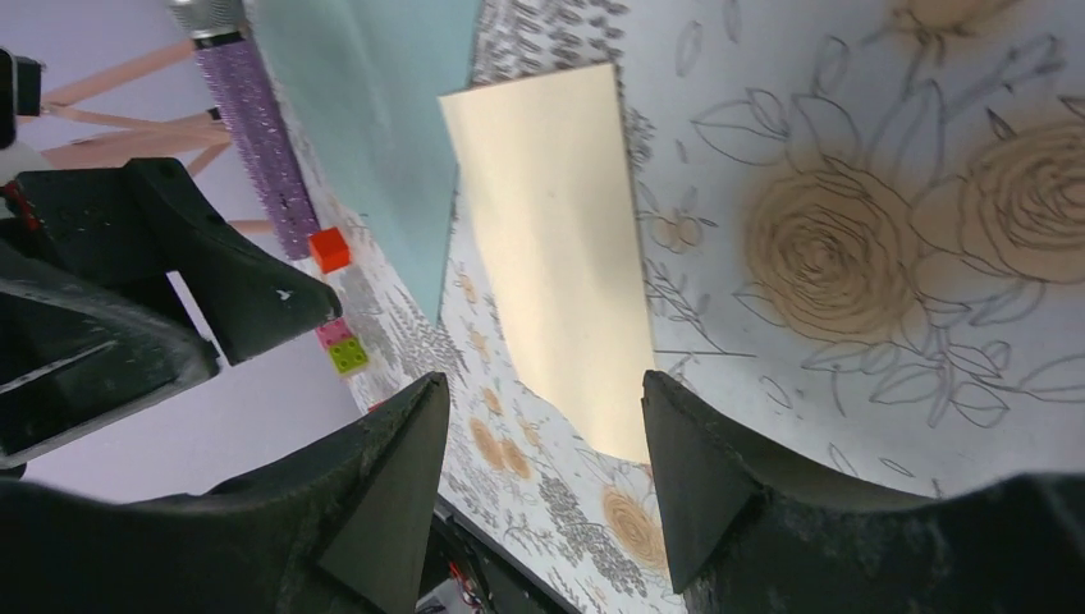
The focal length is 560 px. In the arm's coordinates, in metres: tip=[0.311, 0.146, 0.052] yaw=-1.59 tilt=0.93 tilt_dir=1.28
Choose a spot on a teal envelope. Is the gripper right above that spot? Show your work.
Teal envelope: at (367, 56)
Going straight down, the gripper lands at: (668, 312)
Error right in the picture ≈ -0.204 m
Error up in the picture ≈ 0.039 m
Picture right, in the arm's axes = (cos(yaw), sin(yaw)) = (cos(-1.59), sin(-1.59)) = (-0.019, -1.000)
Picture up, in the arm's axes = (-sin(yaw), cos(yaw)) = (1.000, -0.019)
Move = error right × picture right + error up × picture up = -0.204 × (-0.019, -1.000) + 0.039 × (1.000, -0.019) = (0.043, 0.203) m
Target = tip + move = (0.311, 0.146) + (0.043, 0.203) = (0.354, 0.349) m
Distance to move = √(0.043² + 0.203²) = 0.208 m
Lined up (within 0.02 m)? 0.208 ≥ 0.02, so no
